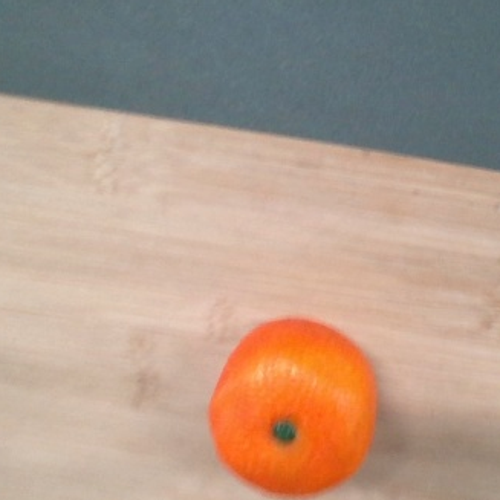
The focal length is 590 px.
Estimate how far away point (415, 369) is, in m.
0.266
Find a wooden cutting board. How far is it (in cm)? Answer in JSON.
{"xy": [92, 254], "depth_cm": 26.4}
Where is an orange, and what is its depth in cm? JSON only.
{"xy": [292, 402], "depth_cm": 21.4}
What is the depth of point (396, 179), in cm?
25.6
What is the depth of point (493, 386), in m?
0.266
